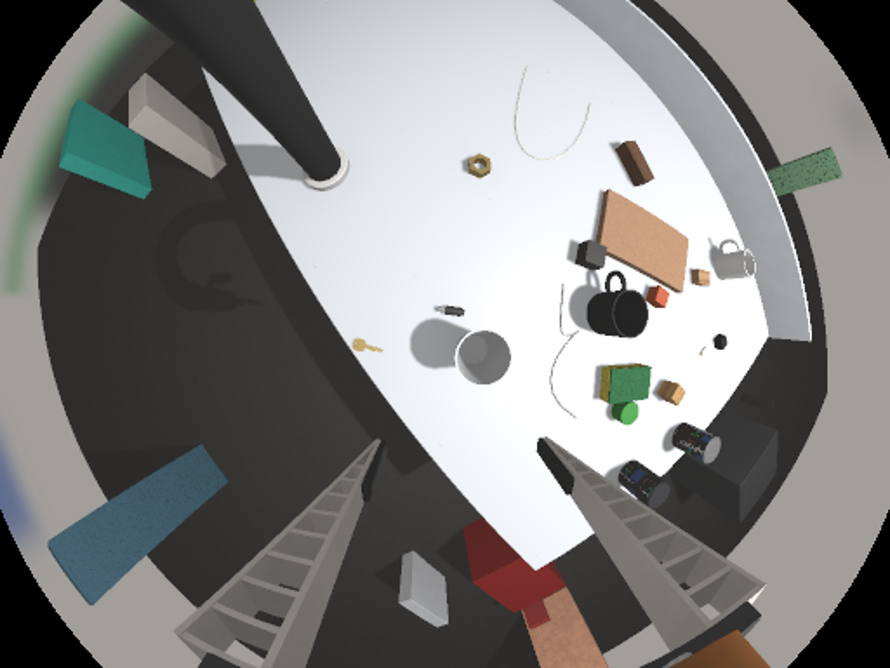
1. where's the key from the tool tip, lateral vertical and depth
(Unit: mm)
143 mm left, then 4 mm up, then 376 mm forward
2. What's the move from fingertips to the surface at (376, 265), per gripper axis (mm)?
119 mm left, then 141 mm up, then 381 mm forward
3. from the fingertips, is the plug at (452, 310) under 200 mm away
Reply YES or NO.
NO
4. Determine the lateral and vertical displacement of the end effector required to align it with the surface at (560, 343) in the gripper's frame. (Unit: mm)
210 mm right, then 5 mm up
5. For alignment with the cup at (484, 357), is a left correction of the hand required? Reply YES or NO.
NO
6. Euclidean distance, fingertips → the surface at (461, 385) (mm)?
391 mm
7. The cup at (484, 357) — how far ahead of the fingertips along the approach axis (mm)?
382 mm
